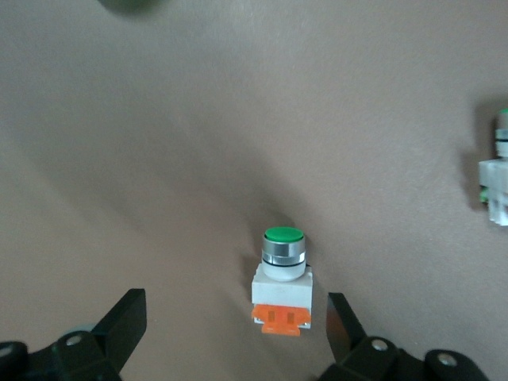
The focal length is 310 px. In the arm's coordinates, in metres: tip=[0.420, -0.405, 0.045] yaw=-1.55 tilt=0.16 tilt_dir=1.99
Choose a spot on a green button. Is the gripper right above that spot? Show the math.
Green button: pixel (281, 279)
Spot straight below the gripper: (253, 270)
Offset right in the picture: about 0.021 m
Offset up in the picture: about 0.008 m (measured in the arm's xy plane; from this camera angle, the point appears below the landing spot)
Picture right, in the arm's axes = (cos(yaw), sin(yaw)) = (cos(-1.55), sin(-1.55)) = (0.021, -1.000)
Picture up, in the arm's axes = (-sin(yaw), cos(yaw)) = (1.000, 0.021)
Move = offset right * picture right + offset up * picture up = 0.021 * (0.021, -1.000) + 0.008 * (1.000, 0.021) = (0.008, -0.021) m
Goal = tip + move = (0.420, -0.405) + (0.008, -0.021) = (0.428, -0.426) m
Distance to move = sqrt(0.008^2 + (-0.021)^2) = 0.022 m
Lined up (within 0.02 m)? 0.022 >= 0.02, so no
